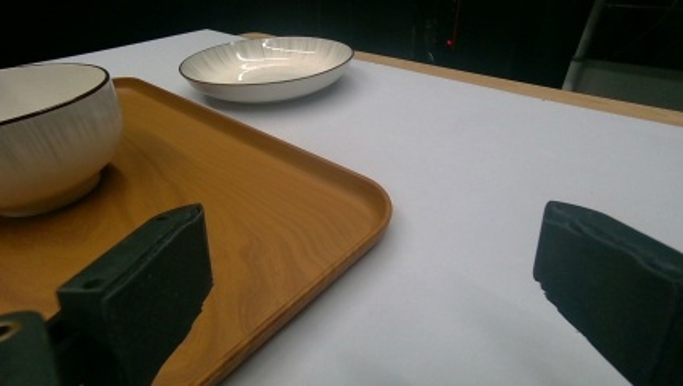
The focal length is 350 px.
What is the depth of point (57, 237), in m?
0.188
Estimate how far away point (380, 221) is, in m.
0.175
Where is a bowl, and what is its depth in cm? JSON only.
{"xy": [50, 135], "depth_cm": 17.3}
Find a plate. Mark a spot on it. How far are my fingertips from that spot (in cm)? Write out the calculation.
Where the fingertips would meet: at (368, 219), depth ~ 11.2 cm
Plate: at (266, 60), depth ~ 42.5 cm
Ahead = object depth - fingertip depth = 42.5 - 11.2 = 31.3 cm
Right of the fingertips ~ -9.9 cm
Down from the fingertips ~ -17.2 cm
Total distance = sqrt(ahead**2 + right**2 + down**2) = sqrt(31.3**2 + (-9.9)**2 + (-17.2)**2) = 37.1 cm
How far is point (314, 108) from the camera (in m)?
0.324
